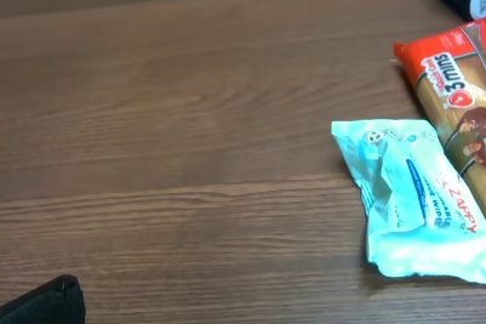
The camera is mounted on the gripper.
Query: Is the closest approach of the TCP's axis to the teal packet at (x=430, y=237) within 50 millimetres?
Result: no
